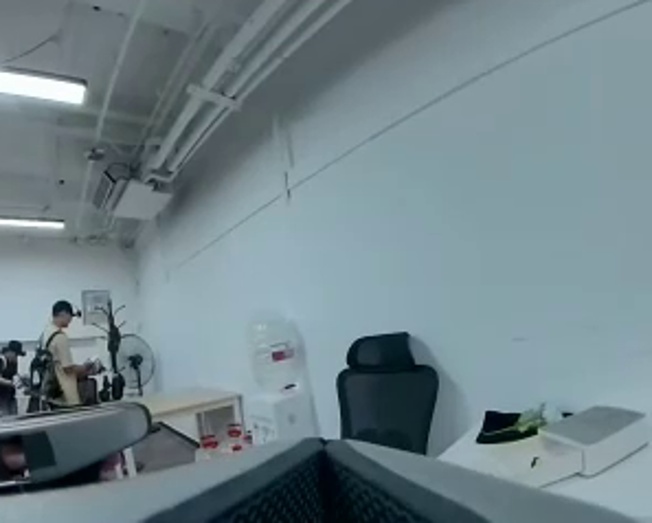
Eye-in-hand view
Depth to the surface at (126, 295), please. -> Around 482.1 centimeters.
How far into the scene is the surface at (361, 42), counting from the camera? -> Approximately 176.6 centimeters.
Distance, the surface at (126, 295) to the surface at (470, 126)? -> Somewhere around 528.6 centimeters.
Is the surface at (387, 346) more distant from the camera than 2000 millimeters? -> no
